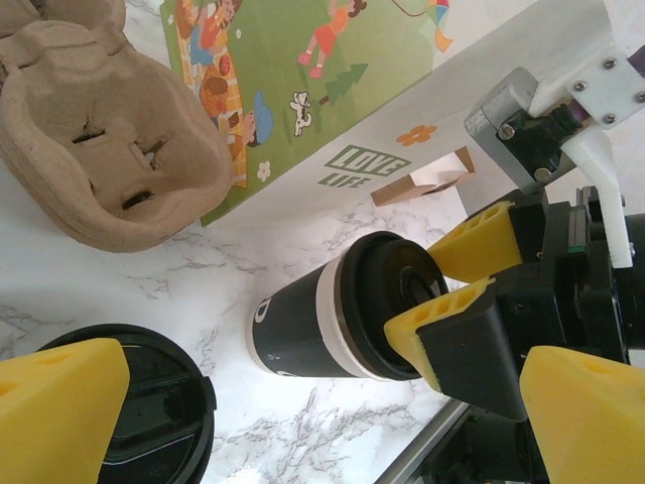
1. After an up-down flip of the picture, where would the pulp carrier at (101, 152) sit relative to the takeout coffee at (303, 327): right or left?
left
2. If the pulp carrier at (101, 152) shifted slightly right in the frame, would the horizontal distance between the pulp carrier at (101, 152) and the takeout coffee at (303, 327) shrink?
yes
